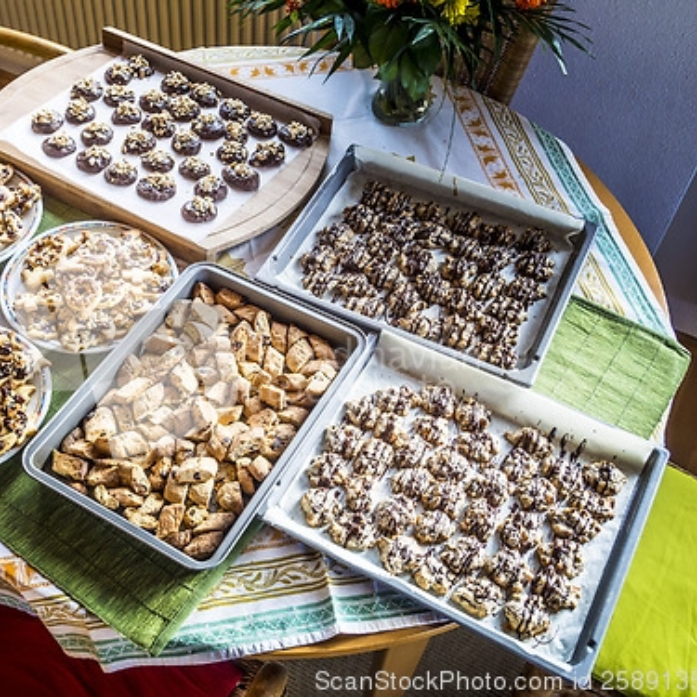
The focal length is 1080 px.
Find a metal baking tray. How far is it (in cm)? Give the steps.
Pixel: (506, 413)
Edges: (328, 402), (625, 573)
Size in pixels = √((625 − 328)² + (573 − 402)²) = 343 px
Real size ≈ 39.7 cm
Distance = focal length × real size / size in pixels = 1080 × 39.7 / 343 = 125.0 cm
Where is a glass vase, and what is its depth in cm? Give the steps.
Pixel: (400, 105)
Edges: (372, 99), (428, 110)
Size in pixels = √((428 − 372)² + (110 − 99)²) = 57 px
Real size ≈ 8.8 cm
Distance = focal length × real size / size in pixels = 1080 × 8.8 / 57 = 166.7 cm
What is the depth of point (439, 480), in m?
1.265
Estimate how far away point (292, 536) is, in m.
1.208
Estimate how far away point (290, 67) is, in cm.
179.7
